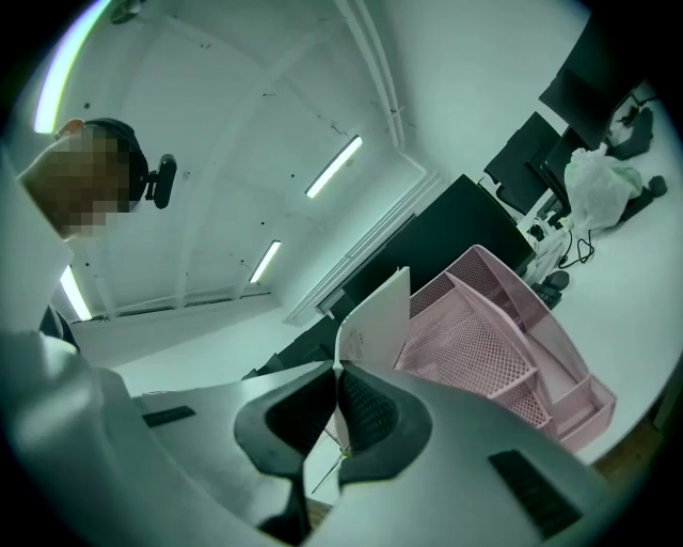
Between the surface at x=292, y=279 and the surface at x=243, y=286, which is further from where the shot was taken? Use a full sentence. For the surface at x=243, y=286 versus the surface at x=292, y=279, the deeper object is the surface at x=292, y=279.
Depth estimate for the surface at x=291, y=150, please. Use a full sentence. Judging by eye, the surface at x=291, y=150 is 1.97 m from the camera.
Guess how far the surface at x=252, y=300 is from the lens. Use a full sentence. The range from the camera to the surface at x=252, y=300 is 3.85 m.
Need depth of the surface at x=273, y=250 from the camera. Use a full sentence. From where the picture was taken, the surface at x=273, y=250 is about 2.72 m away.
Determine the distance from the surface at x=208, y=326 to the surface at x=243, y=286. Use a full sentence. The 3D distance between the surface at x=208, y=326 and the surface at x=243, y=286 comes to 1.16 m.
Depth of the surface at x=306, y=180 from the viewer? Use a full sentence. The camera depth at the surface at x=306, y=180 is 2.60 m.
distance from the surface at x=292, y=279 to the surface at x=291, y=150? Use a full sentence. The 3D distance between the surface at x=292, y=279 and the surface at x=291, y=150 comes to 2.86 m.
